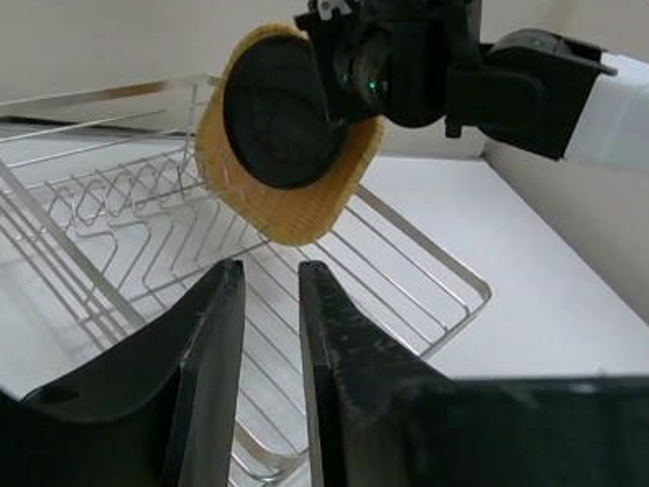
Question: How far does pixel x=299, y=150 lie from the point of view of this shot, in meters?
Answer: The camera sees pixel x=299, y=150 at a depth of 0.612 meters.

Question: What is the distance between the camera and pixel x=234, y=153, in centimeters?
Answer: The range from the camera to pixel x=234, y=153 is 64.6 centimeters.

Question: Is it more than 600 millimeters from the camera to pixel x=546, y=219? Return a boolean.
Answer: True

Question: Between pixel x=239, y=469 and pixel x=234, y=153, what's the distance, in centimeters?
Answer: The real-world distance between pixel x=239, y=469 and pixel x=234, y=153 is approximately 30.3 centimeters.

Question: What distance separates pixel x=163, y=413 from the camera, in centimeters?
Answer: Pixel x=163, y=413 sits 6.9 centimeters from the camera.

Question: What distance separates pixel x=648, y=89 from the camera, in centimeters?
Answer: From the viewpoint of this photo, pixel x=648, y=89 is 35.4 centimeters away.

